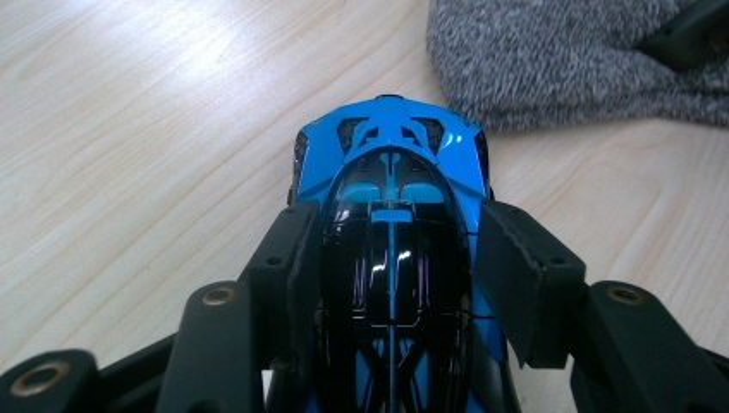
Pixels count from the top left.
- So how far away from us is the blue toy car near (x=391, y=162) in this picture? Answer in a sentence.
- Relative to the camera, the blue toy car near (x=391, y=162) sits at a depth of 4.4 in.
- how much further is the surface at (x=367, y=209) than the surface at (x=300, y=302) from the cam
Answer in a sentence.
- The front-to-back separation from the surface at (x=300, y=302) back to the surface at (x=367, y=209) is 1.0 in.
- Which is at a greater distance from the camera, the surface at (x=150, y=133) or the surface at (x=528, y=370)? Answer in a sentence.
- Of the surface at (x=150, y=133) and the surface at (x=528, y=370), the one with the larger depth is the surface at (x=150, y=133).
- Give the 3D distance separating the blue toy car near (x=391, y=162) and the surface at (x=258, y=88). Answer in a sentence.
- The actual distance between the blue toy car near (x=391, y=162) and the surface at (x=258, y=88) is close to 3.7 in.
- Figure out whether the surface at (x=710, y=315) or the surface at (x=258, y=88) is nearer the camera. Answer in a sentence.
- Weighing the surface at (x=258, y=88) against the surface at (x=710, y=315) for camera distance, the nearer is the surface at (x=710, y=315).
